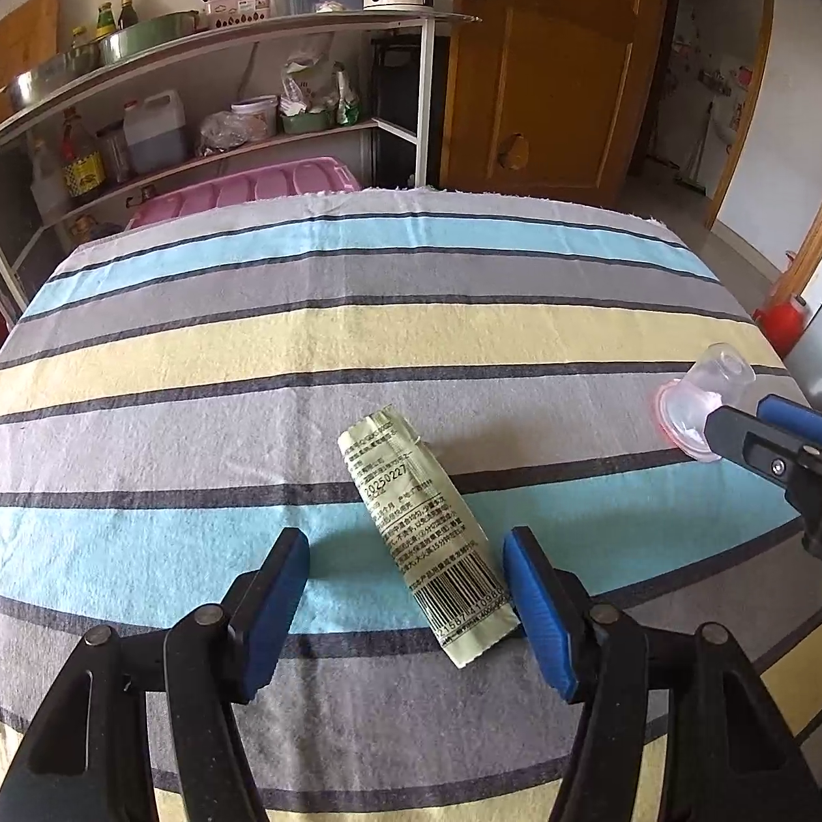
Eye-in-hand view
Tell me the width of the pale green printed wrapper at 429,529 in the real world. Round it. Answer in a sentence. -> The true width of the pale green printed wrapper at 429,529 is 3 centimetres.
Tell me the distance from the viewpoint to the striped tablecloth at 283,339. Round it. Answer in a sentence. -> The striped tablecloth at 283,339 lies at roughly 18 centimetres from the camera.
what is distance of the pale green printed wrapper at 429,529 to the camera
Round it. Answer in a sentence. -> The estimated depth of the pale green printed wrapper at 429,529 from the camera is 11 centimetres.
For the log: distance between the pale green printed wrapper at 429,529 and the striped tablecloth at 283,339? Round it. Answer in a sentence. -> distance from the pale green printed wrapper at 429,529 to the striped tablecloth at 283,339 is roughly 11 centimetres
